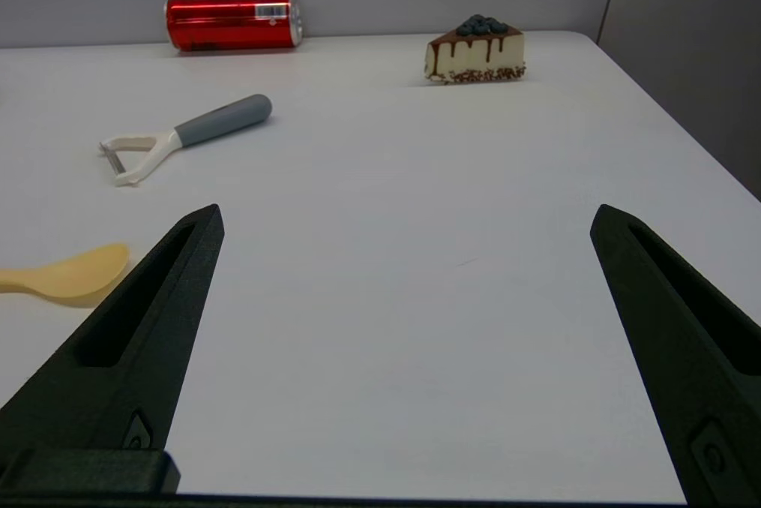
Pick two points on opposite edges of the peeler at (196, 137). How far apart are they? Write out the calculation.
Physical size ~ 13.2 cm
Opposite edges: (110, 164), (268, 116)
Size in pixels = sqrt((268 - 110)**2 + (164 - 116)**2) = 165 px
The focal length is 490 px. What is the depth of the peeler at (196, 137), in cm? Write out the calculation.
Depth = focal length * physical size / size in pixels = 490 * 13.2 / 165 = 39.2 cm
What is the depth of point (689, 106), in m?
0.659
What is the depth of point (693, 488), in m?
0.085
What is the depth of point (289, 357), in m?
0.226
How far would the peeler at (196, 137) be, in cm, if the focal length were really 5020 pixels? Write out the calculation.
Depth = focal length * physical size / size in pixels = 5020 * 13.2 / 165 = 401.6 cm
